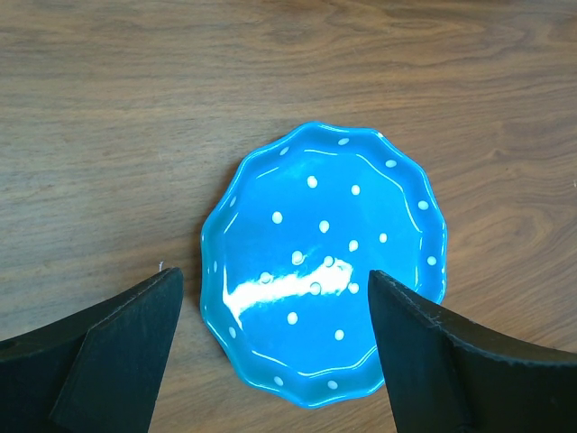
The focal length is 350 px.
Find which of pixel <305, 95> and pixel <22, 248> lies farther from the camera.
Probably pixel <305, 95>.

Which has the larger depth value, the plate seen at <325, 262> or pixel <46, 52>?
The plate seen at <325, 262> is further away.

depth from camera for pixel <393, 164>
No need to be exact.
Pixel <393, 164> sits about 27 cm away.

